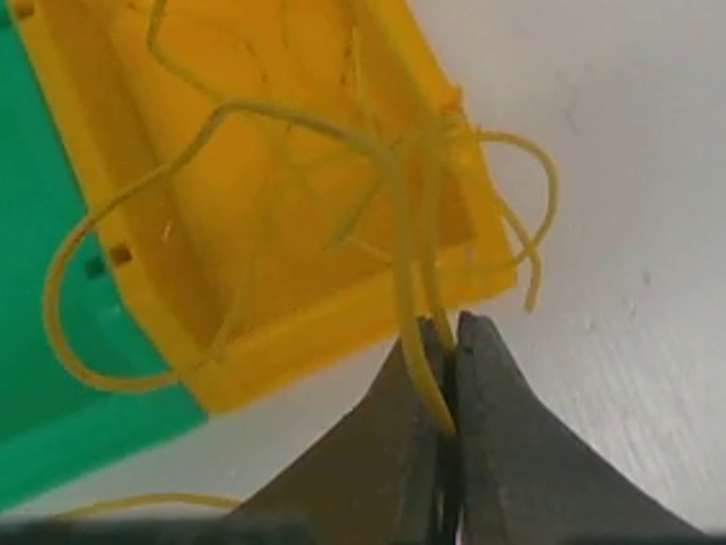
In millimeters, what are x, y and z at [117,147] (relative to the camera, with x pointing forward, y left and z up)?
(350, 83, 43)

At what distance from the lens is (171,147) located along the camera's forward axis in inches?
15.72

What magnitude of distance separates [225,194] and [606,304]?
0.154 meters

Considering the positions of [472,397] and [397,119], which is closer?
[472,397]

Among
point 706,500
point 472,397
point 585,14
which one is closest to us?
point 472,397

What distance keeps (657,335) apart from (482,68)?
0.413 ft

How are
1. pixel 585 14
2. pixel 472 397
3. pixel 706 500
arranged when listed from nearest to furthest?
pixel 472 397 → pixel 706 500 → pixel 585 14

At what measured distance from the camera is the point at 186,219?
0.393 m

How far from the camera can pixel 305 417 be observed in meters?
0.390

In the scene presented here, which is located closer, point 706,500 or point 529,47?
point 706,500

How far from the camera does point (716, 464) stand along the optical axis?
370mm

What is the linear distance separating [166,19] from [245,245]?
9.7 cm

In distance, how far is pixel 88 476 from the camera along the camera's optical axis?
39.7cm

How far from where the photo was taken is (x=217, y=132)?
399mm

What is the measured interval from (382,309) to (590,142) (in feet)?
0.364

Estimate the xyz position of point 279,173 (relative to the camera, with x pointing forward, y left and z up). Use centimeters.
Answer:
(39.5, 3.2, 3.9)

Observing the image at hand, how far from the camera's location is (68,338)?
1.294ft

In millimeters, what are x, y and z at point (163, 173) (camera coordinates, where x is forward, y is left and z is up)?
(385, 74, 38)

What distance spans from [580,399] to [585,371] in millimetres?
11

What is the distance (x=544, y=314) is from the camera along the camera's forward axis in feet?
1.257

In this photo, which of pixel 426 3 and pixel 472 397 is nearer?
pixel 472 397

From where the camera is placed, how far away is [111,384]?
1.186 feet

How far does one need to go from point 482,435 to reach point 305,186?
0.989 ft
